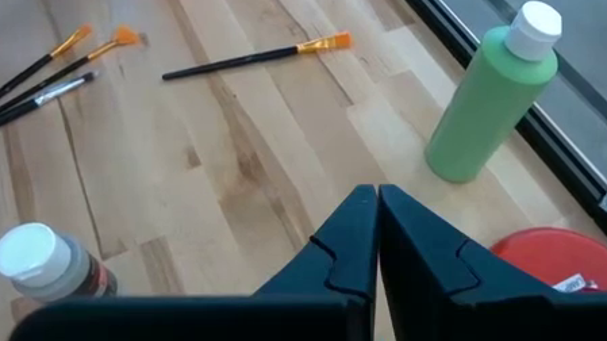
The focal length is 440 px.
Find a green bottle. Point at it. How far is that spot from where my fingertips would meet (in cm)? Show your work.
Where the fingertips would meet: at (386, 207), depth ~ 10.9 cm
Green bottle: at (492, 95), depth ~ 28.4 cm
Ahead = object depth - fingertip depth = 28.4 - 10.9 = 17.5 cm
Right of the fingertips ~ 8.5 cm
Down from the fingertips ~ -4.2 cm
Total distance = sqrt(ahead**2 + right**2 + down**2) = sqrt(17.5**2 + 8.5**2 + (-4.2)**2) = 19.9 cm
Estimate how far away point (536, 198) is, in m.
0.375
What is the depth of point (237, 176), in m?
0.354
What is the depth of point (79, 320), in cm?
3.4
